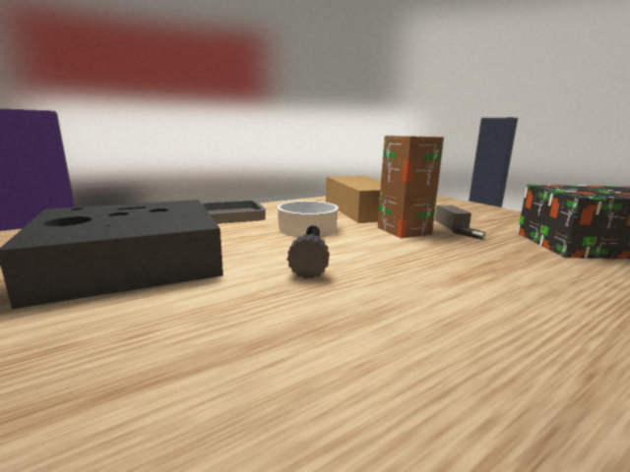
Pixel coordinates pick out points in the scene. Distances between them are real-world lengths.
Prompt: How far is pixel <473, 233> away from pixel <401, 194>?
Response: 13.6 cm

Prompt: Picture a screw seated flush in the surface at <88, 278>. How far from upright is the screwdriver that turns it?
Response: 90 degrees

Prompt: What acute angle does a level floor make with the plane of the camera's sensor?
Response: 73 degrees

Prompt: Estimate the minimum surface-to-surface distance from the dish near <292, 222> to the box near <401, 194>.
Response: 7.2 cm

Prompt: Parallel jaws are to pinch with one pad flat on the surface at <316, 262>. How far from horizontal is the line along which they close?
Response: 0 degrees

